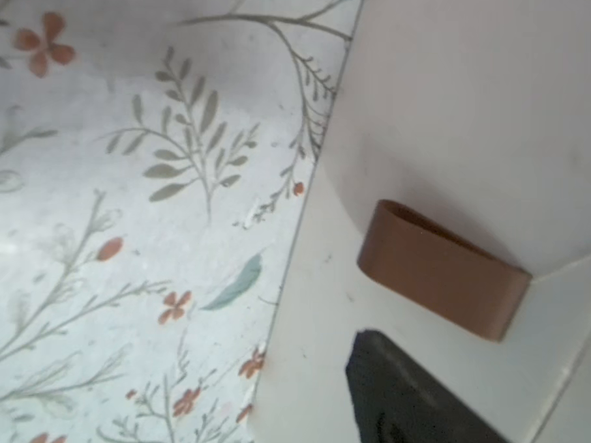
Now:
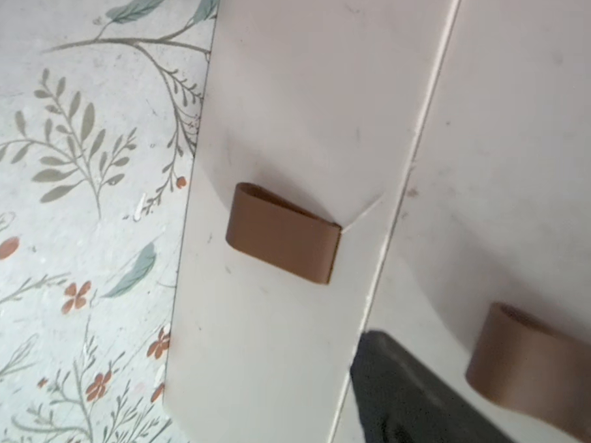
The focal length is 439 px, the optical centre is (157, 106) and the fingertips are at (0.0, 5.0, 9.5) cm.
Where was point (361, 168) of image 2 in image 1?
[573, 204]
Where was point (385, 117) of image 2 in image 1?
out of view
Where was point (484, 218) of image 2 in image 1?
out of view
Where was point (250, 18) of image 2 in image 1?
out of view
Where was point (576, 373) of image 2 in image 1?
out of view
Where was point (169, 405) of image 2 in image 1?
[254, 427]
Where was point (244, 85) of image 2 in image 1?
[397, 81]
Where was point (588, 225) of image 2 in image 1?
out of view
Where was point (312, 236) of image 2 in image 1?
[487, 280]
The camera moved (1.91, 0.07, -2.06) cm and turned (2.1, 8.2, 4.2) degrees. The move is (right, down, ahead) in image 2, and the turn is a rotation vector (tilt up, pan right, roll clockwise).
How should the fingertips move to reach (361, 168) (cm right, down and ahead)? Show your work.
In image 1: (573, 204)
Lens distortion: small
Corrected for the turn = (573, 204) rotated by (-2.1, -8.2, -4.2) degrees = (475, 184)
Disparity in x = 475 − 361 = 114 px
Pixels from centre = 475 − 157 = 318 px
Depth = (focal length × move right − pixels from centre × move ahead) / disparity = (439 × 1.91 − 318 × (-2.06)) / 114 = (838.49 − (-655.08)) / 114 = 1493.57 / 114 = 13.1 cm
Right of the camera ≈ 6.1 cm
Down from the camera ≈ 1.7 cm
From the fingertips = (right, down, depth) − fingertips = (6.1, 1.7, 13.1) − (0.0, 5.0, 9.5) = (6.1, -3.3, 3.6) cm
Between the fingers? no
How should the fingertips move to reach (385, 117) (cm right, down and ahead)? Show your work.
In image 1: out of view, so can't triangulate
Depth by eye ≈ 11.9 cm
Right of the camera = (x − centre x) × depth / focal length = (385 − 157) × 11.9 / 439 = 6.2 cm
Down from the camera = (y − centre y) × depth / focal length = (117 − 106) × 11.9 / 439 = 0.3 cm
From the fingertips = (right, down, depth) − fingertips = (6.2, 0.3, 11.9) − (0.0, 5.0, 9.5) = (6.2, -4.7, 2.4) cm
Between the fingers? no
